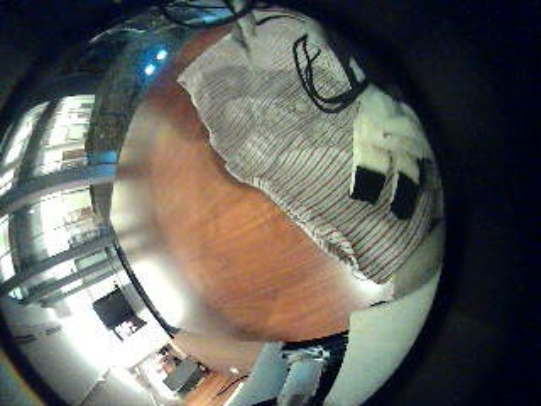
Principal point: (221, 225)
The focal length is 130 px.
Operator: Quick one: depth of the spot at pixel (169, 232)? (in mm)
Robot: It's roughly 242 millimetres from the lens.
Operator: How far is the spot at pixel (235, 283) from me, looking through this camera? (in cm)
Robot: Its depth is about 18.3 centimetres.
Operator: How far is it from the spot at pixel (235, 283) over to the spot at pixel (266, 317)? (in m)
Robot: Roughly 0.079 metres in a straight line.
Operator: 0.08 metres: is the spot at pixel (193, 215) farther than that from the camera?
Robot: yep
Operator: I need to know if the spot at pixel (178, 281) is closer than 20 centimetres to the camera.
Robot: nope
